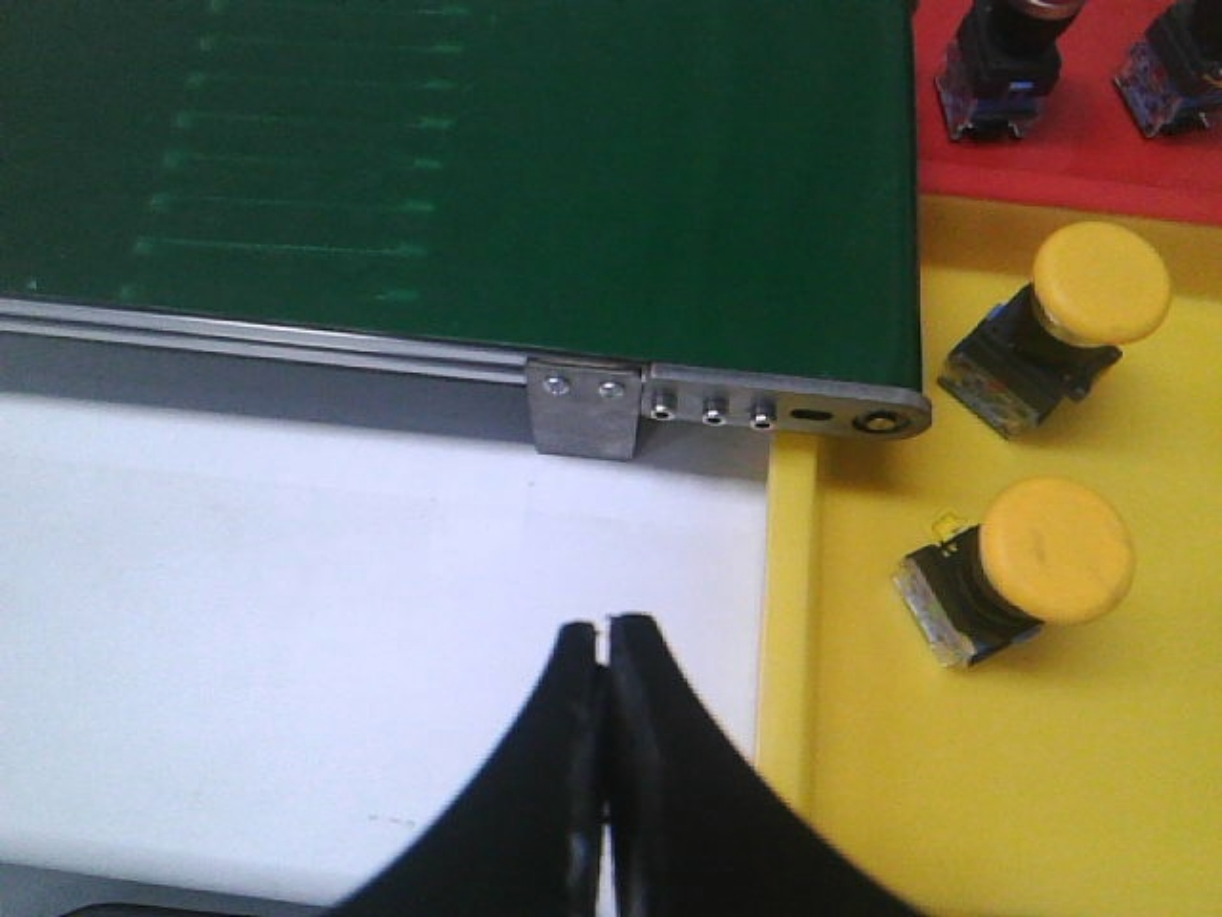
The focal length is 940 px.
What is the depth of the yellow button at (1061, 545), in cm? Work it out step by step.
Real span ~ 3.8 cm
Edges: (1021, 609), (1095, 491)
Apparent span = sqrt((1095 - 1021)**2 + (609 - 491)**2) = 139 px
Depth = focal length * real span / apparent span = 940 * 3.8 / 139 = 25.7 cm
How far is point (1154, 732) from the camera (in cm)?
29.4
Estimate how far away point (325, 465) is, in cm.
31.9
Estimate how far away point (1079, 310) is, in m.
0.263
